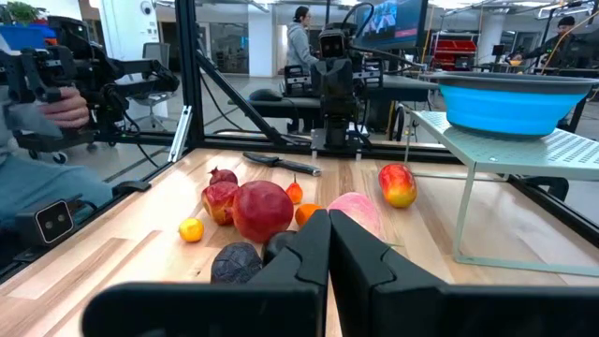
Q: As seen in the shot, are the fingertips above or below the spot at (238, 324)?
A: above
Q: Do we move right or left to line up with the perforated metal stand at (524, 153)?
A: right
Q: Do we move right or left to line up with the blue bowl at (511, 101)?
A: right
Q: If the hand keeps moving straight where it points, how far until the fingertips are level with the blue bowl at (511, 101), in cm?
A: roughly 29 centimeters
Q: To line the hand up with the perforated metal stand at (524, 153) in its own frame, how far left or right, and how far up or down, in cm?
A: 26 centimeters to the right and 5 centimeters down
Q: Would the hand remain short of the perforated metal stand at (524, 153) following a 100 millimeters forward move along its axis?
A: yes
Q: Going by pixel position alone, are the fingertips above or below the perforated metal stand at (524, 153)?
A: below
